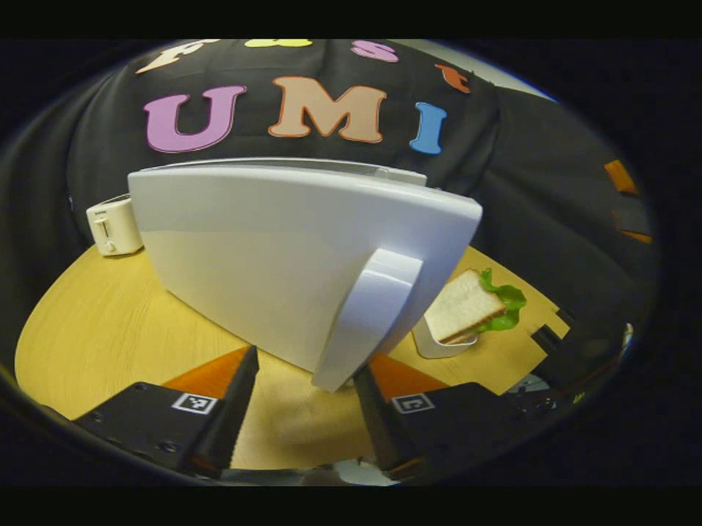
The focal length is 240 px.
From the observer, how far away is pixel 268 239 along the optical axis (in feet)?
0.384

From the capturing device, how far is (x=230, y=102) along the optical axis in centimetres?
43.7

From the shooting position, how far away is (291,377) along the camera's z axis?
20.7 cm

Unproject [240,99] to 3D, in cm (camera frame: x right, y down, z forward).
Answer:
(-27.2, -53.0, 44.5)

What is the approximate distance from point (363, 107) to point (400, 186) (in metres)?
0.716

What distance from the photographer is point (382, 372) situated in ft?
0.350

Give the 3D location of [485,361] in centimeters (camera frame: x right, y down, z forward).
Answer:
(20.5, 15.6, 27.0)

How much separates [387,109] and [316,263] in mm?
749

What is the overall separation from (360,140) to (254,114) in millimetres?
335

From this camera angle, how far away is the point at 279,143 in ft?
1.881

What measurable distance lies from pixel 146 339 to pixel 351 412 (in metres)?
0.261

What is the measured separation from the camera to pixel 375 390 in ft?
0.300

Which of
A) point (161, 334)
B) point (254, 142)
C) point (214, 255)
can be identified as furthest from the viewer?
point (254, 142)

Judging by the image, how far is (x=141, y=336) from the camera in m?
0.191

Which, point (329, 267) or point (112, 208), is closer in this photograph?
point (329, 267)

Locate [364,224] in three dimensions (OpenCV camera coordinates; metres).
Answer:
(0.006, -0.018, 0.094)

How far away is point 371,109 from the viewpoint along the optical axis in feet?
1.928

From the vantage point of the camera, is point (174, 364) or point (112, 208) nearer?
point (174, 364)

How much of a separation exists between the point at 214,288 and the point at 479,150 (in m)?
0.993

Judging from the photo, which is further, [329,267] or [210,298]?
[210,298]

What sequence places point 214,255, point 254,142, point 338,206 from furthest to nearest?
point 254,142 → point 214,255 → point 338,206

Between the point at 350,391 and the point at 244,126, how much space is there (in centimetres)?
72.0

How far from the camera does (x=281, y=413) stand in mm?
169
